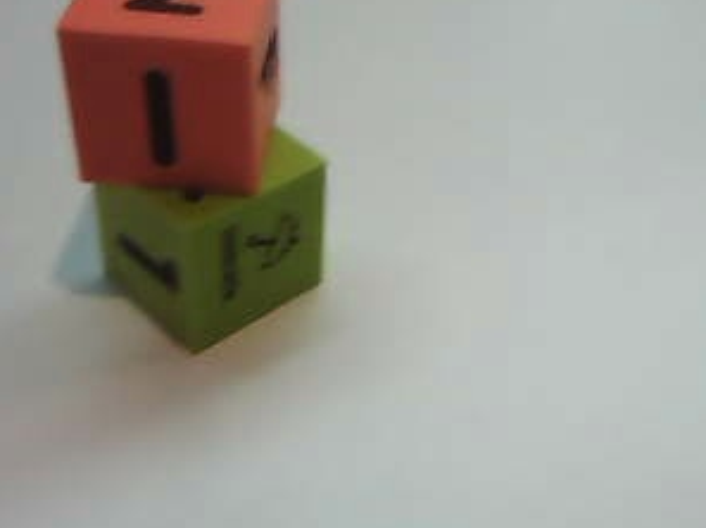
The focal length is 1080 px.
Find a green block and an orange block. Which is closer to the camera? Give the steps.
Green block: pixel (203, 262), depth ~ 31.6 cm
Orange block: pixel (167, 29), depth ~ 28.8 cm
Compare the depths: 28.8 < 31.6
Closer to the camera: orange block
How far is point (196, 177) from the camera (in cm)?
31.4
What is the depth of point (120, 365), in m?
0.329
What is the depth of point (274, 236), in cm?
33.4
